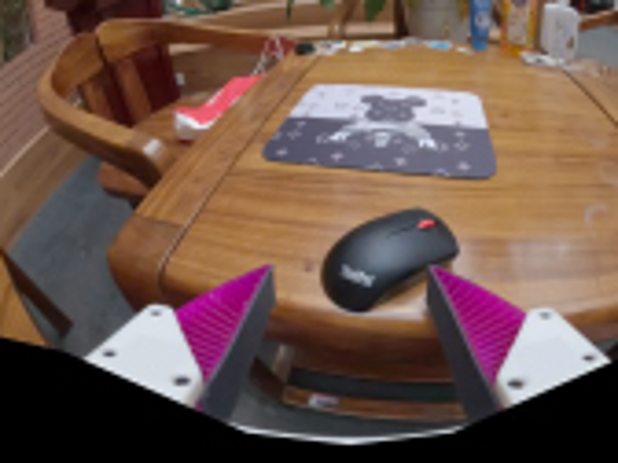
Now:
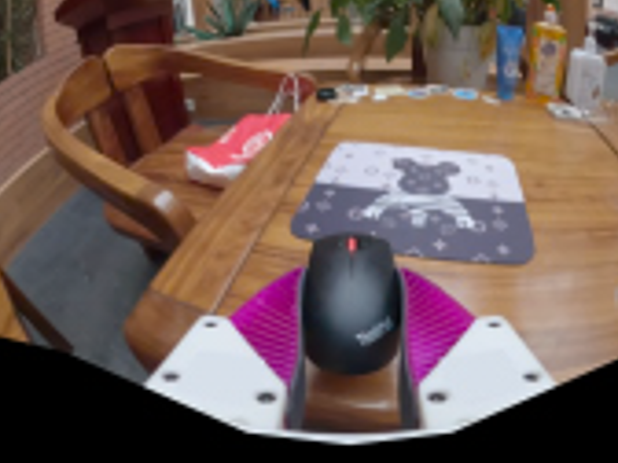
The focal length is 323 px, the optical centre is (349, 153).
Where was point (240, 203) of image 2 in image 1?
[219, 138]
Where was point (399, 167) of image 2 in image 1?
[367, 101]
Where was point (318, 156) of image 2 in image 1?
[293, 97]
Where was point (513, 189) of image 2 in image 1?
[476, 117]
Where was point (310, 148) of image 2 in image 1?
[287, 91]
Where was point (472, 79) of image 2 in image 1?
[451, 37]
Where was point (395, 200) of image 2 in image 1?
[361, 126]
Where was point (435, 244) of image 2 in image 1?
[396, 160]
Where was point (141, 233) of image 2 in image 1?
[132, 189]
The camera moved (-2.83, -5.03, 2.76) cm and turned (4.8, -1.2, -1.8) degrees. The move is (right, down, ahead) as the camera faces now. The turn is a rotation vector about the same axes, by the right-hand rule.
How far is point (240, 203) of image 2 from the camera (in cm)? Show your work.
Same point in image 1: (219, 138)
Lens distortion: too large to triangulate
Depth by eye ≈ 36.0 cm
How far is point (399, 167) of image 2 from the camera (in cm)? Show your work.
Same point in image 1: (367, 101)
Lens distortion: small
Corrected for the turn = (367, 101) rotated by (-4.8, 1.2, 1.8) degrees = (375, 129)
Disparity in y = 129 - 167 = -38 px
Pixels from centre = 129 - 153 = -24 px
Depth = (focal length × move down - pixels from centre × move ahead) / disparity = (323 × (-5.03) - (-24) × 2.76) / (-38) = (-1624.69 - (-66.24)) / (-38) = -1558.45 / (-38) = 41.0 cm
